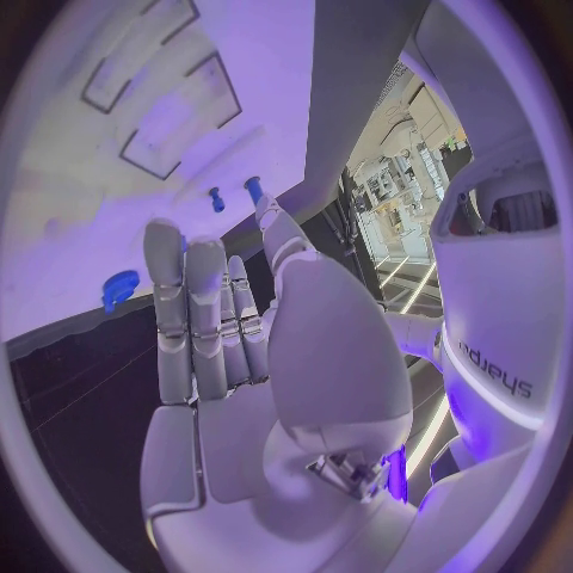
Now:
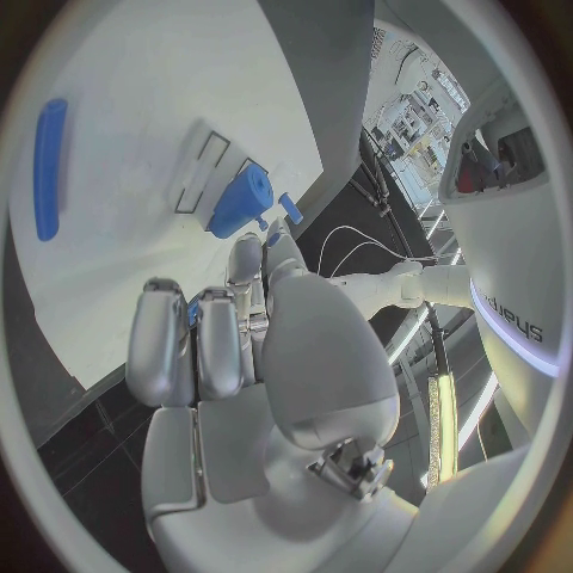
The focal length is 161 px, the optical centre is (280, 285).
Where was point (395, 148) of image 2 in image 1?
[365, 202]
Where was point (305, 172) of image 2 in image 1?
[286, 168]
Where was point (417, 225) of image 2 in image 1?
[373, 273]
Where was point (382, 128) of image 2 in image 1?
[358, 180]
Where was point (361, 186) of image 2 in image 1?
[331, 220]
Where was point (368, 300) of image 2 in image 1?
hidden
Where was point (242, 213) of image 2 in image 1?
moved
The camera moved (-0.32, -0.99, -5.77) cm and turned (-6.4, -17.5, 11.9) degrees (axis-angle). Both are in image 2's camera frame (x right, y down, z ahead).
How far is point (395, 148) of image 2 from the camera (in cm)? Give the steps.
Same point in image 1: (365, 202)
Lens distortion: too large to triangulate
Depth by eye ≈ 204.3 cm
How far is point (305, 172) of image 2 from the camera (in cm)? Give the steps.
Same point in image 1: (286, 168)
Lens distortion: too large to triangulate
Depth by eye ≈ 23.8 cm
